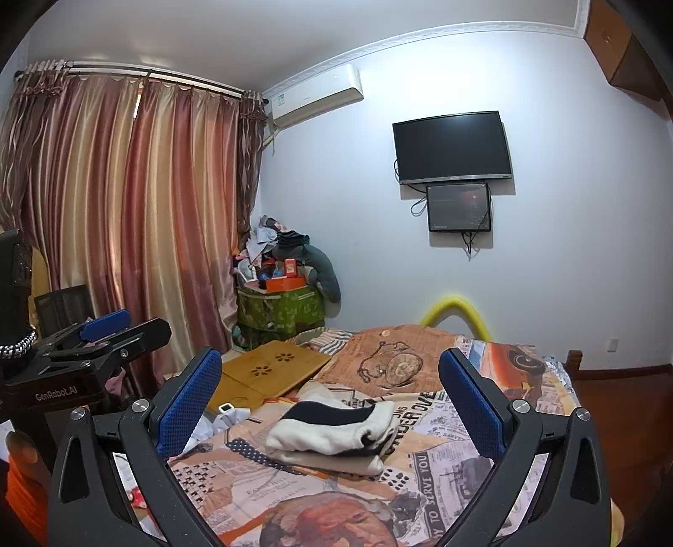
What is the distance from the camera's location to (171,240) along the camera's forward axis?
1530 millimetres

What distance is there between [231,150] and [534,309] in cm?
258.9

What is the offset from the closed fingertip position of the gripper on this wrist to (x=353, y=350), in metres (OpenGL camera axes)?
(0.092, -0.229, -0.819)

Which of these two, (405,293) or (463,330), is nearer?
(463,330)

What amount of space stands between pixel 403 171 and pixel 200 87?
185.5 cm

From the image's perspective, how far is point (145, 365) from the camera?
1.32 m

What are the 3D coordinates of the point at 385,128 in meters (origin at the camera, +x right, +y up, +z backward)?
(0.393, 1.049, -1.569)

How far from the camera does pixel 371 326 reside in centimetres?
188.8

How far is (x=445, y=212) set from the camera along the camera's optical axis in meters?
1.40

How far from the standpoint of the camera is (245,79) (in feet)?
5.79

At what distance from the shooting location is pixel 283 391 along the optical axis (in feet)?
2.56

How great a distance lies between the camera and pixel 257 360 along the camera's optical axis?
99.1cm

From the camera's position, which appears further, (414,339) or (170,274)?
(170,274)

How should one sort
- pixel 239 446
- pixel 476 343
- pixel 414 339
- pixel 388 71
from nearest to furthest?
pixel 239 446 → pixel 476 343 → pixel 414 339 → pixel 388 71

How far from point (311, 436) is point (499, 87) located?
6.502ft

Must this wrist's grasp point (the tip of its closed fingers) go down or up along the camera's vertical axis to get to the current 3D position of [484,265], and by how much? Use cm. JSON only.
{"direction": "up", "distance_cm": 12.1}

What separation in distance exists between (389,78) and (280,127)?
1.09 metres

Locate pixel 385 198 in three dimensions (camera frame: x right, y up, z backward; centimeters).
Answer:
(38.6, 54.6, -167.3)

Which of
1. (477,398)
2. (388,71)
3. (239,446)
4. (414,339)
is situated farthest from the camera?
(388,71)

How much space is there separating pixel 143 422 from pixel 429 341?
37.36 inches

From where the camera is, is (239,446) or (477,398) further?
(239,446)

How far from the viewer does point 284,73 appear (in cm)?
178.5

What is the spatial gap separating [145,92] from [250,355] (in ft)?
6.60

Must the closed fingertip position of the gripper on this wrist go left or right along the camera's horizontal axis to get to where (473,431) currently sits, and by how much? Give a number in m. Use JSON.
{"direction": "right", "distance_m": 0.060}

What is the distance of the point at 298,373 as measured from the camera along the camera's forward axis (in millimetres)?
898

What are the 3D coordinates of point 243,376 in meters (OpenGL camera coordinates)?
(-0.310, -0.351, -0.867)

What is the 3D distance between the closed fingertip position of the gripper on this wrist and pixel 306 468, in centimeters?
39.4
